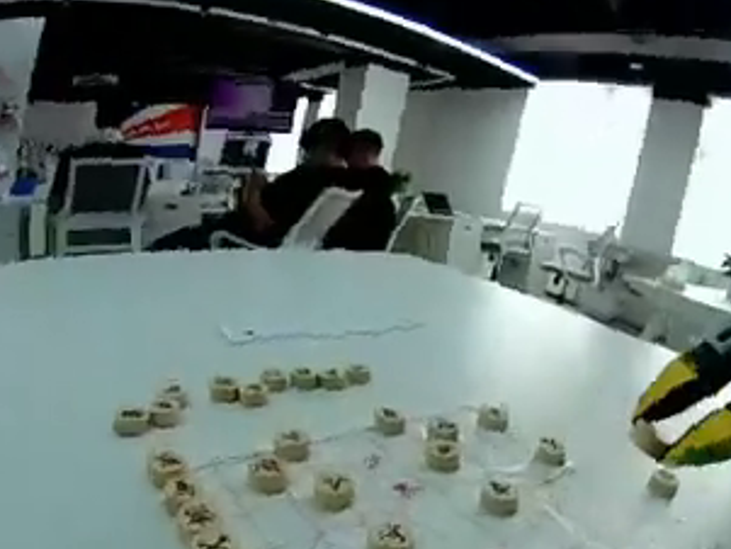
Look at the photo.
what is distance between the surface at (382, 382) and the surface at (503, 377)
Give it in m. 0.150
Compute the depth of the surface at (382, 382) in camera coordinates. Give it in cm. 49.7
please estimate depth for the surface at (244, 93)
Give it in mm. 3133
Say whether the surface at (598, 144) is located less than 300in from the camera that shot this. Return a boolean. True
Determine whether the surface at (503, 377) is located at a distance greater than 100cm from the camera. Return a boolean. False
